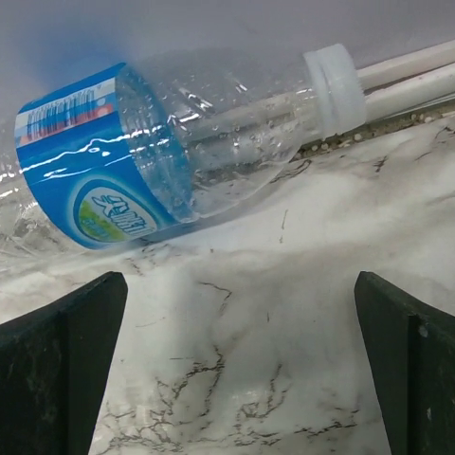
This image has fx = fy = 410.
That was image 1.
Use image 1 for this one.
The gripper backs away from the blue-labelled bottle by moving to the right.
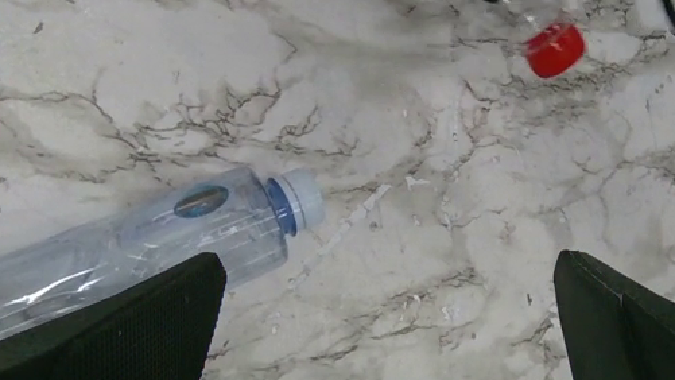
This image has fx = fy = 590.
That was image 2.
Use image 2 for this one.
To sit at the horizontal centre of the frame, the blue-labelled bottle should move right.
